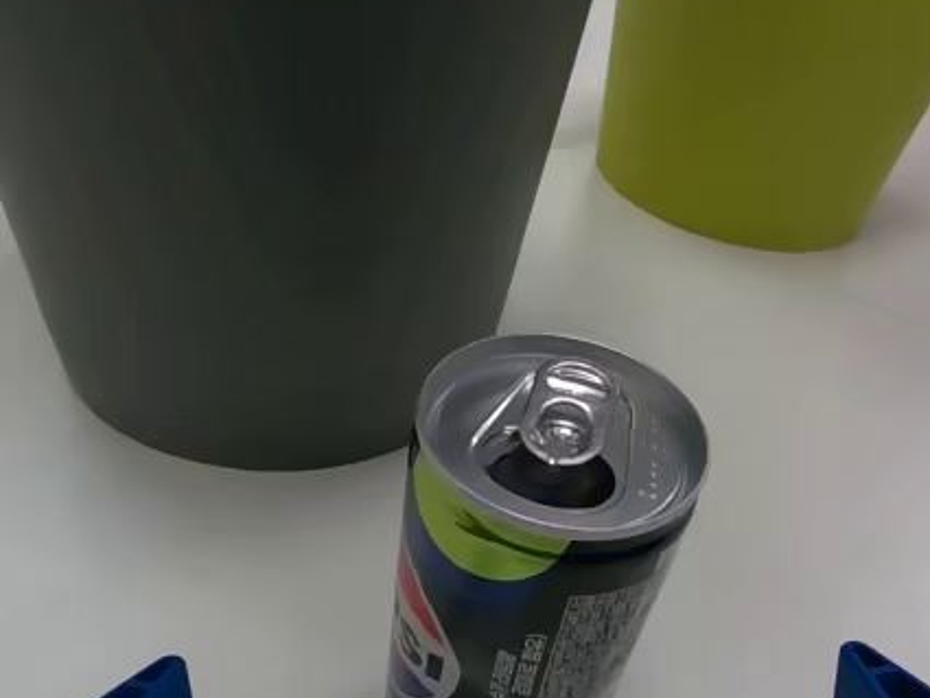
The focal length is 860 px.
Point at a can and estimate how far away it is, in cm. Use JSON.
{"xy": [541, 519], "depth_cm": 13.6}
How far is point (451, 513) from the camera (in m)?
0.141
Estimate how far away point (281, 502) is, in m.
0.264
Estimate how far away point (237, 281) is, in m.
0.218
